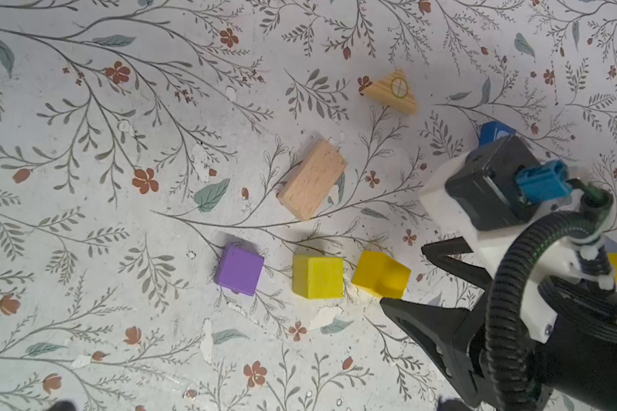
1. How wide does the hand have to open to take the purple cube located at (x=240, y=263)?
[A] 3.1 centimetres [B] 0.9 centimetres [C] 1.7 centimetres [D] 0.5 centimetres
[A] 3.1 centimetres
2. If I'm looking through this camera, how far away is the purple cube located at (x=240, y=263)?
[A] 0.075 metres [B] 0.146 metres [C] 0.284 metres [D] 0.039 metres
[C] 0.284 metres
